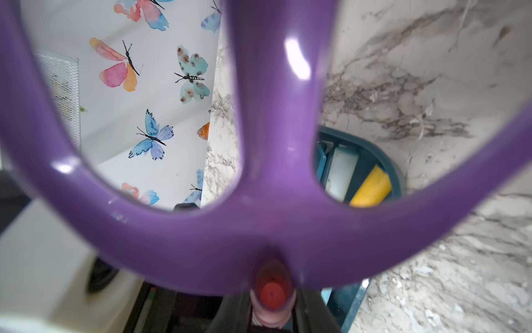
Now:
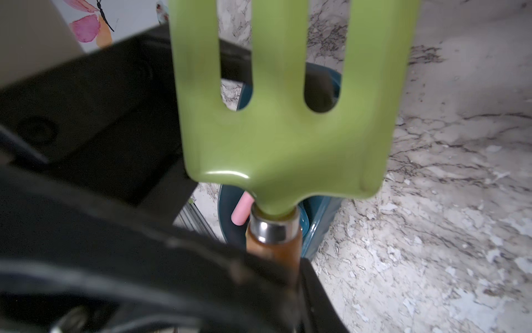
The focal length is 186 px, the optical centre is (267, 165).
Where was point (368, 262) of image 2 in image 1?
[405, 323]
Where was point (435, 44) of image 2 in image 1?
[463, 121]
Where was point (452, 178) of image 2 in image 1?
[491, 251]
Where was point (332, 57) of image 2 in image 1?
[356, 115]
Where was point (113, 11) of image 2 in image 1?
[139, 57]
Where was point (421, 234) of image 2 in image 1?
[462, 302]
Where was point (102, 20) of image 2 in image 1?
[130, 66]
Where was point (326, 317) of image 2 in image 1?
on the gripper
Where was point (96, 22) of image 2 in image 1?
[124, 68]
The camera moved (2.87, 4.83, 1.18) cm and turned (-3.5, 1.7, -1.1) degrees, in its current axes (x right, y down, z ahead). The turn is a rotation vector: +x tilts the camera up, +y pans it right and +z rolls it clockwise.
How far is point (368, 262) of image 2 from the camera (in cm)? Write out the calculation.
Match in image 1: (405, 323)
Lens distortion: small, but non-square pixels can throw off triangulation
Depth by eye ≈ 19.3 cm
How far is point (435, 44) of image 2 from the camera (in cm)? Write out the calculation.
Match in image 1: (463, 121)
Lens distortion: small, but non-square pixels can throw off triangulation
Depth by eye ≈ 14.9 cm
